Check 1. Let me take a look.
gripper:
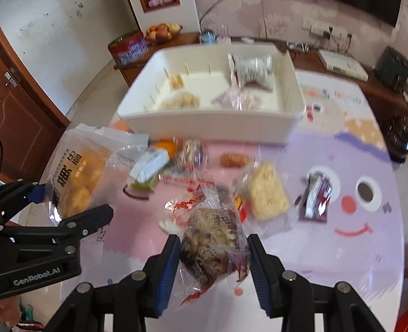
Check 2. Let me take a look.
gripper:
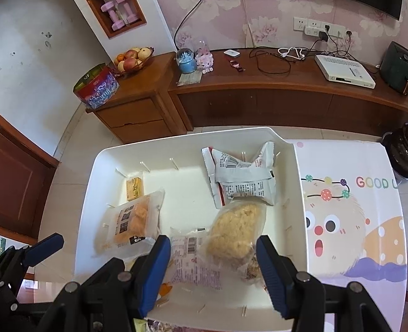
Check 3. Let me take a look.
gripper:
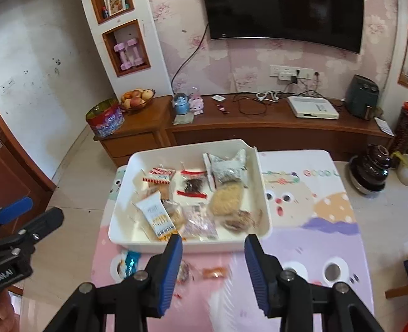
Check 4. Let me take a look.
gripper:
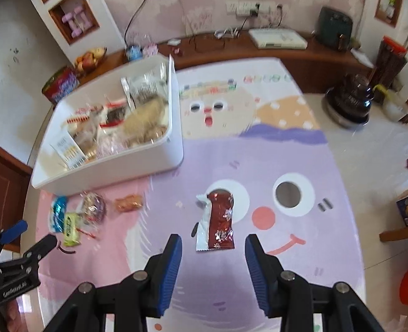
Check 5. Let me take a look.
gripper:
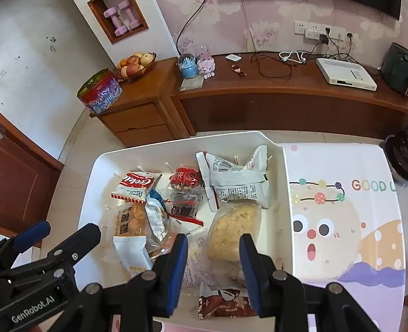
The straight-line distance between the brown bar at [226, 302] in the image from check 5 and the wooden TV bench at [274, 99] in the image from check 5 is 943mm.
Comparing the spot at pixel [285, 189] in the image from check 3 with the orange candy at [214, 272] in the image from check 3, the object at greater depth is the spot at pixel [285, 189] in the image from check 3.
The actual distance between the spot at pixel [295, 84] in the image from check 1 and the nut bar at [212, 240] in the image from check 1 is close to 300mm.
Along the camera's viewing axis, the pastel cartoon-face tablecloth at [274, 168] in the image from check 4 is 273mm out.
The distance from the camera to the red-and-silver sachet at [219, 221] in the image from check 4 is 233mm.
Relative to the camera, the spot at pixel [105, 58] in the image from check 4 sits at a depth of 1038mm.
